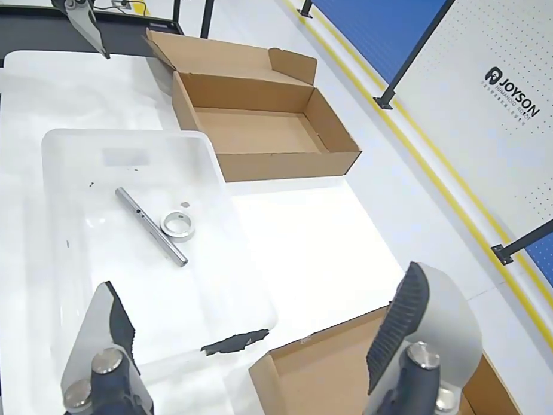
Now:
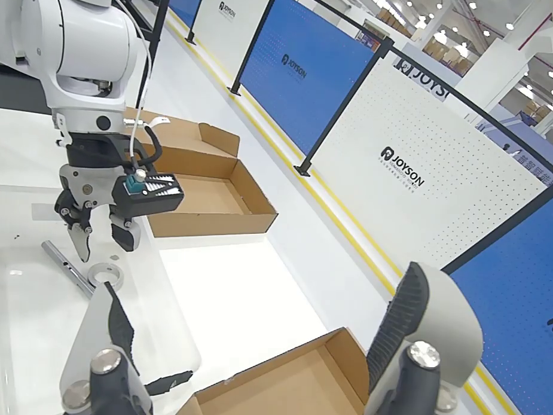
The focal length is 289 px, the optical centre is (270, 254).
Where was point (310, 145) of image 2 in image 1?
[394, 71]
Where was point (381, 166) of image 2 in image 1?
[484, 92]
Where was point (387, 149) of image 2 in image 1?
[494, 70]
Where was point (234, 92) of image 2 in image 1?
[305, 14]
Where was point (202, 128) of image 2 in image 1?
[273, 54]
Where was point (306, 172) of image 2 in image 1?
[388, 104]
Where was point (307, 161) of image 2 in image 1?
[390, 90]
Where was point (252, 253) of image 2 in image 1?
[329, 199]
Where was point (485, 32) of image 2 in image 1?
out of view
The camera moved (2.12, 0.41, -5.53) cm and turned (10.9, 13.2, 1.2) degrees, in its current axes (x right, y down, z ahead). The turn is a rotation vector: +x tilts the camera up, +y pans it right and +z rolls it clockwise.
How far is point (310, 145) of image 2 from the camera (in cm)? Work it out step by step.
Same point in image 1: (394, 71)
Lens distortion: too large to triangulate
Estimated depth ≈ 235.4 cm
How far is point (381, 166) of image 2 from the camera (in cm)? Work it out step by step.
Same point in image 1: (484, 92)
Lens distortion: too large to triangulate
Estimated depth ≈ 200.8 cm
